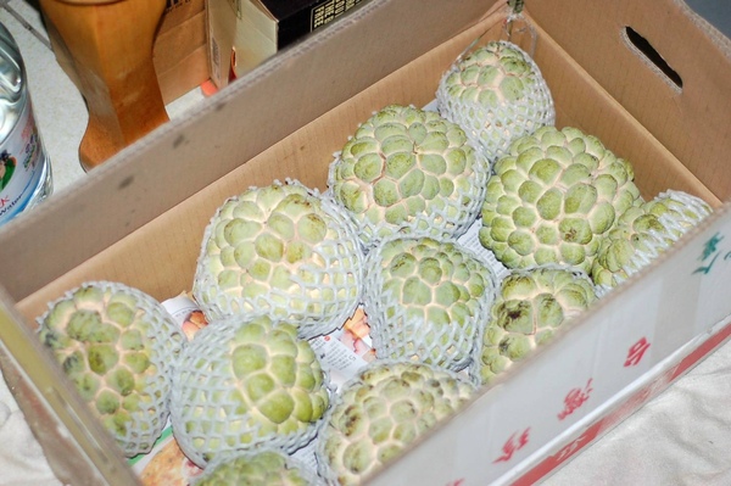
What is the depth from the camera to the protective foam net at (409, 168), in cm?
110.5
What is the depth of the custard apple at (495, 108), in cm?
115.8
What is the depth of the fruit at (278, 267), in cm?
108.6
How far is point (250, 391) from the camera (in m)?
0.977
